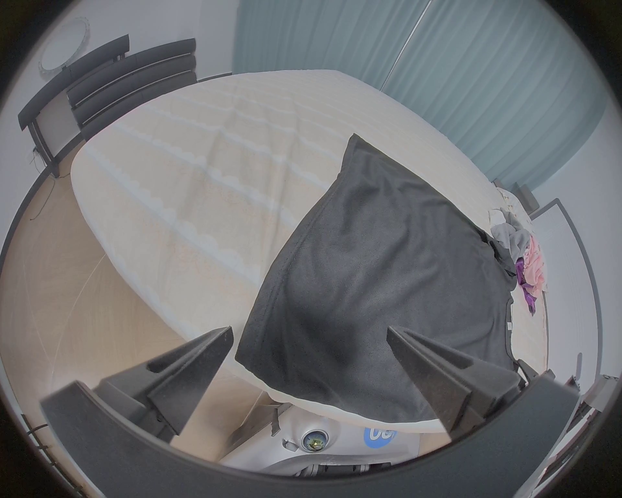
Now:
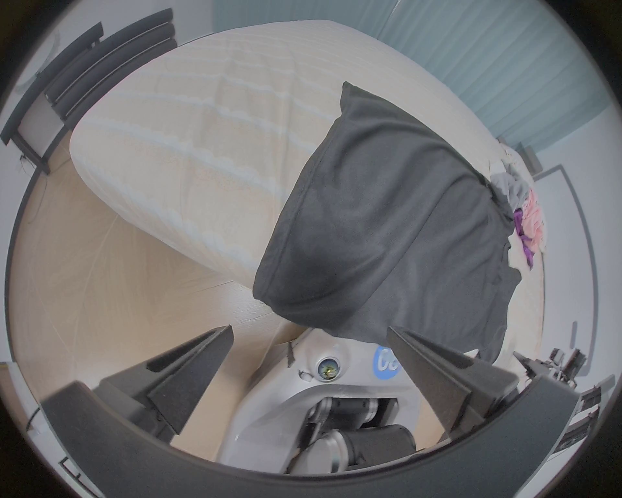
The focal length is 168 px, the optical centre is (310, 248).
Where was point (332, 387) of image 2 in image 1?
[319, 457]
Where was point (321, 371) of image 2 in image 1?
[307, 443]
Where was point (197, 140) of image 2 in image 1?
[182, 210]
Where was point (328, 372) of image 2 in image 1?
[314, 444]
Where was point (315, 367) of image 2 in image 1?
[300, 439]
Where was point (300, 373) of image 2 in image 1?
[285, 442]
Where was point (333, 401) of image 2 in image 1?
[320, 467]
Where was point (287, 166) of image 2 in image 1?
[275, 251]
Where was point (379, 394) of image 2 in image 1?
[371, 460]
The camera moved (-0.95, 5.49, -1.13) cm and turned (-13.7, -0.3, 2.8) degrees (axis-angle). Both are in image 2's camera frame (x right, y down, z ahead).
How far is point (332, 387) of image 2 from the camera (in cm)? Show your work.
In image 1: (319, 457)
Lens distortion: too large to triangulate
Depth: about 28.0 cm
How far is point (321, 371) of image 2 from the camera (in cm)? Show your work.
In image 1: (307, 443)
Lens distortion: too large to triangulate
Depth: about 27.6 cm
